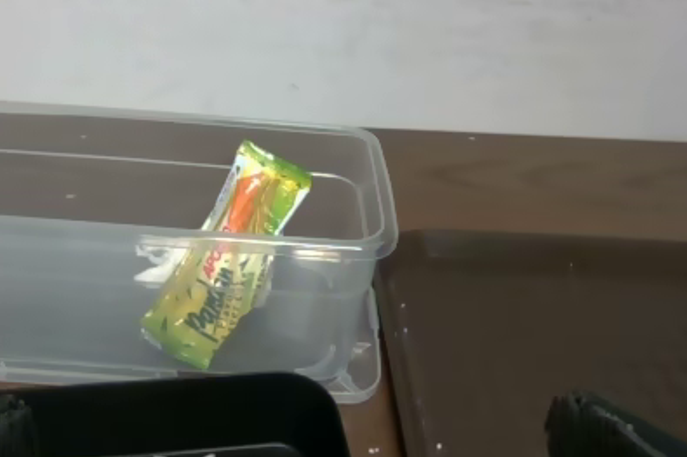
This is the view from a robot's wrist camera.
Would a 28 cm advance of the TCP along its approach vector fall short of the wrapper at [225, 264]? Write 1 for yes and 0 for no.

0

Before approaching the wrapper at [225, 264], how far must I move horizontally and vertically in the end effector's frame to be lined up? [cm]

Left by 3.0 cm; down by 6.2 cm.

